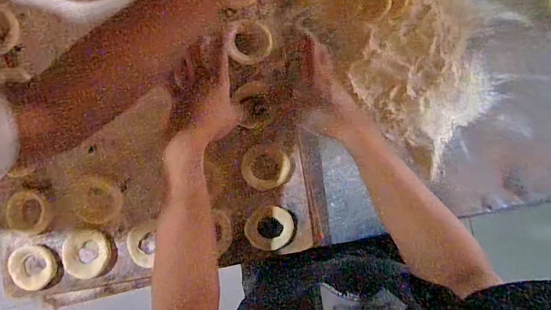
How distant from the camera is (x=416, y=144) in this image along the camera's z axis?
57.9 centimetres

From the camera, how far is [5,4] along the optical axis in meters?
0.518

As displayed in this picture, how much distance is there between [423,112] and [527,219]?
0.215 metres

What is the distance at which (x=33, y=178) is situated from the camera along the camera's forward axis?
1.703ft

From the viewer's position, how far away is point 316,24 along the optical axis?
0.556 m

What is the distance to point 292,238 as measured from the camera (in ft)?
1.756

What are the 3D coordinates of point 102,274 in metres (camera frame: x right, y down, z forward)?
(-0.235, 0.162, 0.526)

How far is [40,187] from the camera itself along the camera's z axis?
0.521 meters

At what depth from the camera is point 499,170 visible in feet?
1.902

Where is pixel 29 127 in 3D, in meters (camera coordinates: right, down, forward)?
(-0.323, -0.036, 0.508)

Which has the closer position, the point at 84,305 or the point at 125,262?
the point at 125,262

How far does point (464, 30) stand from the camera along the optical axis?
0.580 metres

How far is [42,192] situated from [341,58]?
45.4 cm

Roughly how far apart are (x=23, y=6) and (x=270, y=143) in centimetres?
38.0

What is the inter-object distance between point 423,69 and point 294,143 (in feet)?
0.738

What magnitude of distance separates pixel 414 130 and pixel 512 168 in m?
0.156

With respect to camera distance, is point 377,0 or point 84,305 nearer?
point 377,0

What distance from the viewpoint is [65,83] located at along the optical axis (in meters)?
0.502

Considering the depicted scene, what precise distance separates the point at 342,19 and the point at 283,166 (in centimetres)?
23.1

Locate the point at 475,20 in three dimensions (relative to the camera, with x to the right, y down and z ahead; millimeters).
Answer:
(303, -204, 586)

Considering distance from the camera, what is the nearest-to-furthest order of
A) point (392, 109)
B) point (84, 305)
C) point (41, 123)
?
point (41, 123)
point (392, 109)
point (84, 305)

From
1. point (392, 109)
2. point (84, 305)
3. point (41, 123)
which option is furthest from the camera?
point (84, 305)

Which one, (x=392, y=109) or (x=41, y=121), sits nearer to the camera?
(x=41, y=121)
